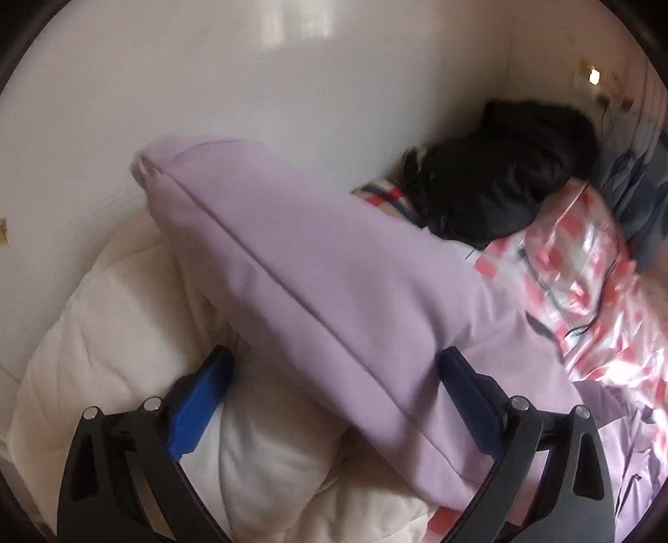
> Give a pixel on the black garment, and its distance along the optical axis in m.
column 501, row 176, 0.357 meters
